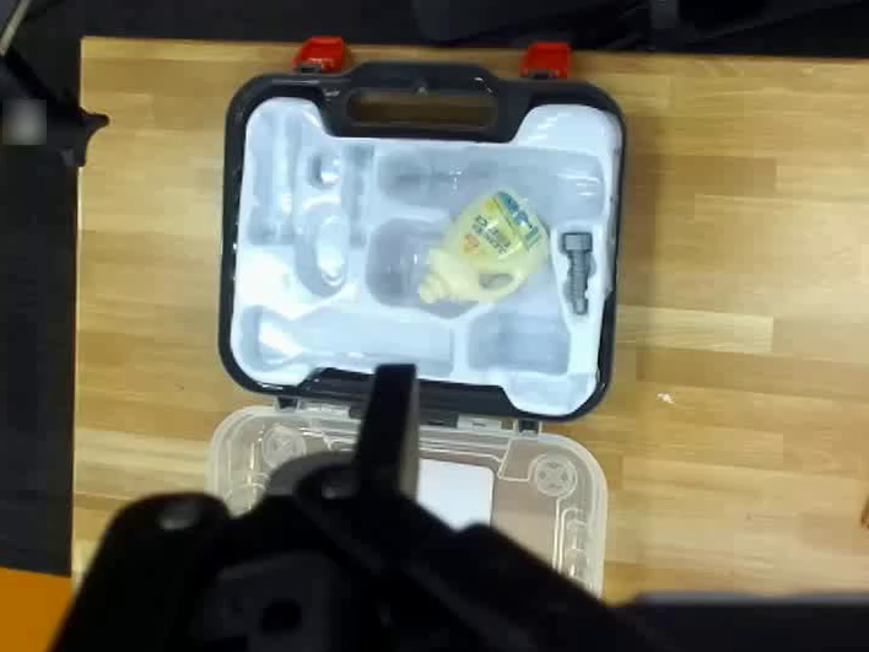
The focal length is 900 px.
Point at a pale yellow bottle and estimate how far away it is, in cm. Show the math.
Location: (490, 254)
Endpoints: (440, 300), (530, 210)
Size in pixels = √((530 - 440)² + (300 - 210)²) = 127 px
Real size ≈ 8.7 cm
Depth = focal length · real size / size in pixels = 900 · 8.7 / 127 = 61.7 cm
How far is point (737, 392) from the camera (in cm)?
64.1
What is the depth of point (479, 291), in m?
0.60
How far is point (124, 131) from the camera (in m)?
0.72
